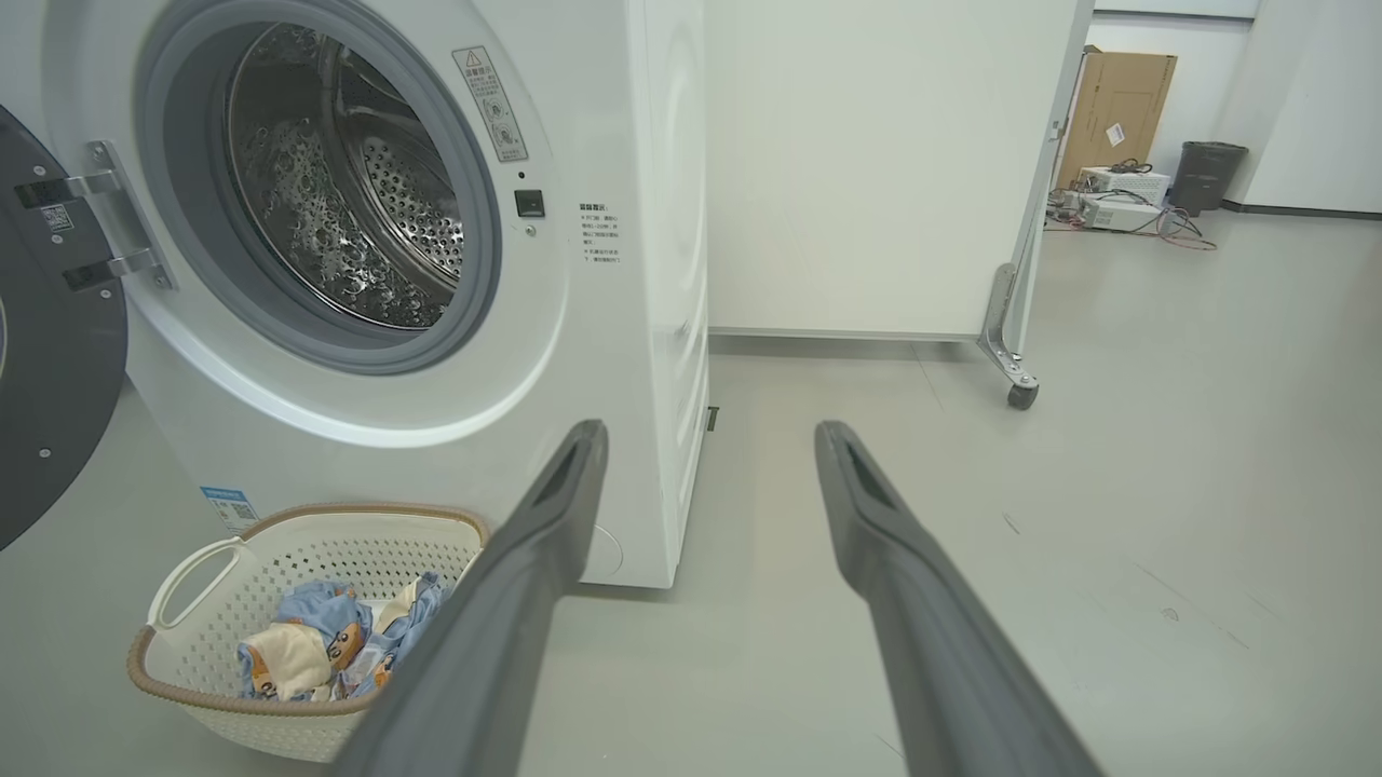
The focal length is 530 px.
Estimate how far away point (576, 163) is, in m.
0.385
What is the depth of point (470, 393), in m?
0.521
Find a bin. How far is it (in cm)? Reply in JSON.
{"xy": [1203, 173], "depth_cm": 233.2}
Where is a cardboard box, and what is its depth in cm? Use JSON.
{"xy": [1119, 109], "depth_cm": 249.1}
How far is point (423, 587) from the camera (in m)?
0.549
